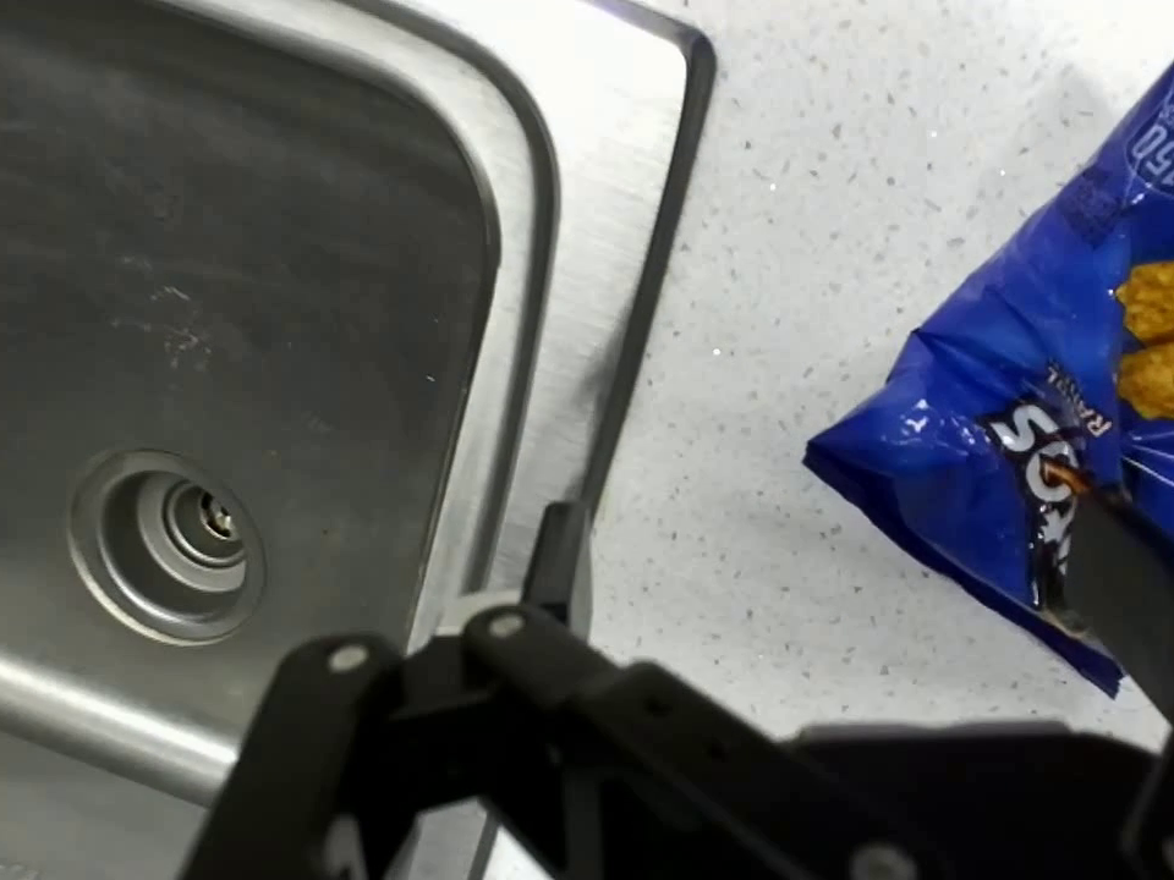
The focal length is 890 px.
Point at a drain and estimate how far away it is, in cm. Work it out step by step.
Pixel: (166, 551)
Edges: (79, 488), (251, 609)
Size in the image = √((251 - 79)² + (609 - 488)²) = 210 px
Real size ≈ 11.4 cm
Depth = focal length × real size / size in the image = 890 × 11.4 / 210 = 48.3 cm
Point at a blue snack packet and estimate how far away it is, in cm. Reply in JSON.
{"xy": [1161, 358], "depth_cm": 21.3}
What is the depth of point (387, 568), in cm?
46.5
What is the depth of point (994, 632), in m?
0.282
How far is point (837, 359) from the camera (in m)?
0.262
